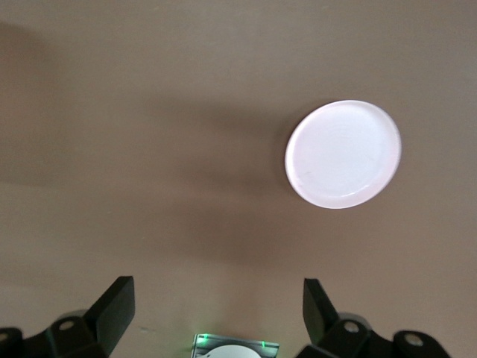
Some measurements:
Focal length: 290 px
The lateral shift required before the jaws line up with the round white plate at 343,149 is 0.188 m right.
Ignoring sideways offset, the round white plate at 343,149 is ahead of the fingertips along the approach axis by 0.329 m.
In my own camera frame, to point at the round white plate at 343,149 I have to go up.
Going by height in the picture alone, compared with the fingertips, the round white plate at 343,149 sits higher.
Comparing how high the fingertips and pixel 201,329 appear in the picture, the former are higher.
